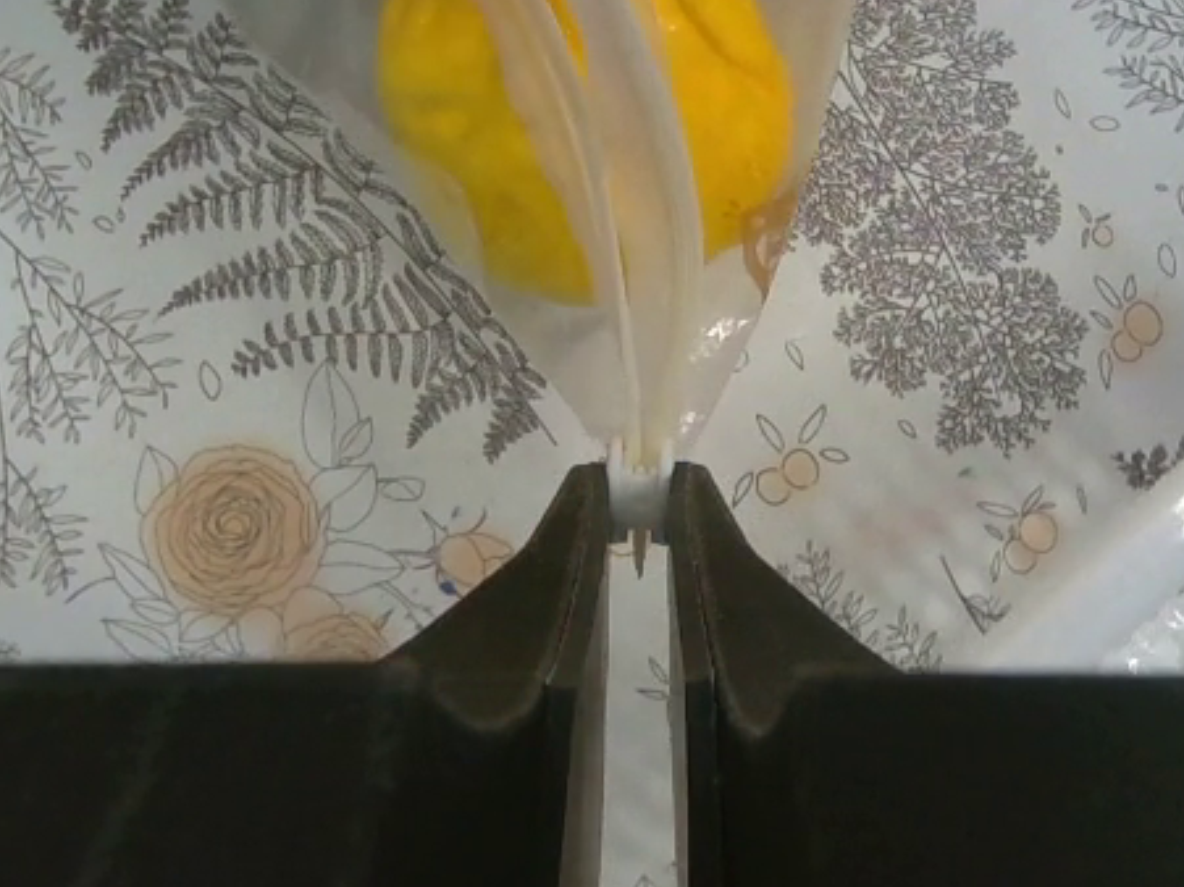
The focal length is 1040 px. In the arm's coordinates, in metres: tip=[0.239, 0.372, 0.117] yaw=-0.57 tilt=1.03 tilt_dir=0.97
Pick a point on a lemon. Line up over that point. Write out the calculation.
Lemon: pixel (444, 93)
Where the gripper would land: (642, 492)
Offset right in the picture ≈ -0.031 m
Offset up in the picture ≈ 0.063 m
Picture right, in the arm's axes = (cos(yaw), sin(yaw)) = (cos(-0.57), sin(-0.57)) = (0.842, -0.540)
Picture up, in the arm's axes = (-sin(yaw), cos(yaw)) = (0.540, 0.842)
Move = offset right × picture right + offset up × picture up = -0.031 × (0.842, -0.540) + 0.063 × (0.540, 0.842) = (0.008, 0.070) m
New position = tip + move = (0.239, 0.372) + (0.008, 0.070) = (0.247, 0.442) m
Length of the move = √(0.008² + 0.070²) = 0.070 m
Already lined up (within 0.02 m)? 0.070 ≥ 0.02, so no
